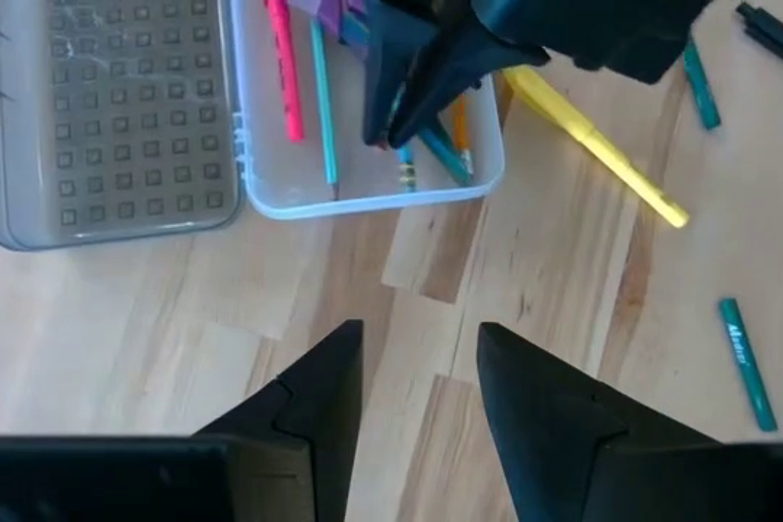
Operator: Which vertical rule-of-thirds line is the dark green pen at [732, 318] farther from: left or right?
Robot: left
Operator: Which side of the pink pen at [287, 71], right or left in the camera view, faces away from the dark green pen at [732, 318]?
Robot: left
